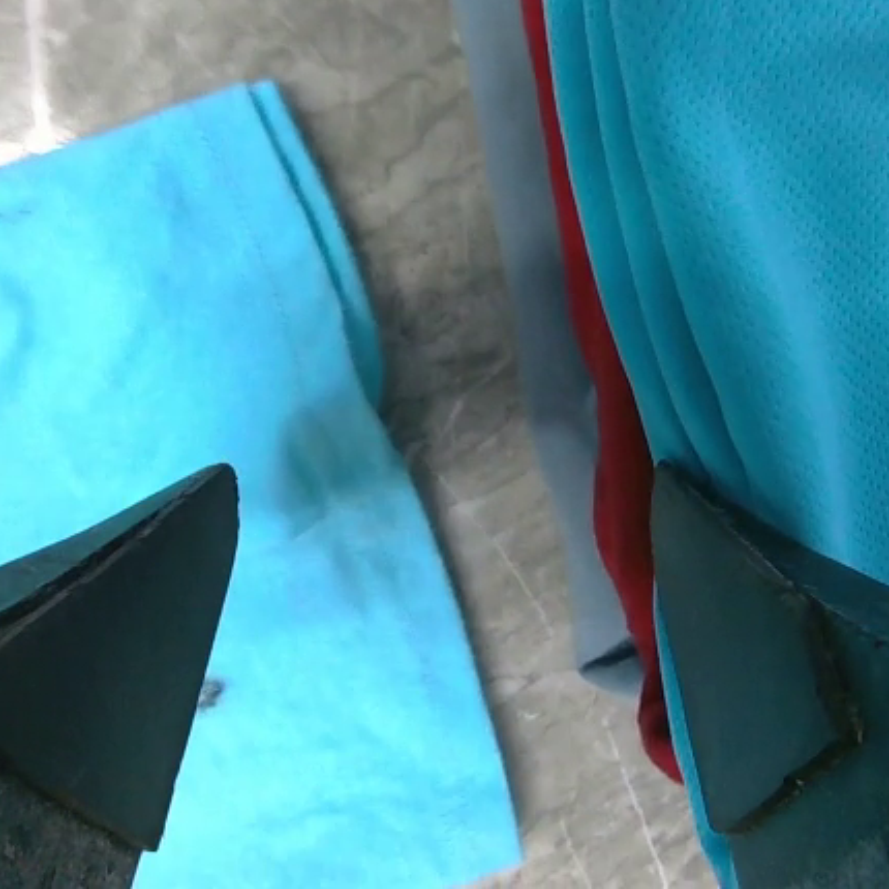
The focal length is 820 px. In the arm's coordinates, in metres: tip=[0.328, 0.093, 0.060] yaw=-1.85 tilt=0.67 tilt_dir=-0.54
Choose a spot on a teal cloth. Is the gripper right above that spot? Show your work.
Teal cloth: pixel (46, 335)
Spot straight below the gripper: (408, 417)
Error right in the image ≈ -0.079 m
Error up in the image ≈ 0.024 m
Image right, in the arm's axes = (cos(yaw), sin(yaw)) = (cos(-1.85), sin(-1.85)) = (-0.276, -0.961)
Image up, in the arm's axes = (-sin(yaw), cos(yaw)) = (0.961, -0.276)
Move = error right × image right + error up × image up = -0.079 × (-0.276, -0.961) + 0.024 × (0.961, -0.276) = (0.045, 0.069) m
New position = tip + move = (0.328, 0.093) + (0.045, 0.069) = (0.373, 0.162) m
Length of the move = √(0.045² + 0.069²) = 0.082 m
Lined up (within 0.02 m)? 0.082 ≥ 0.02, so no
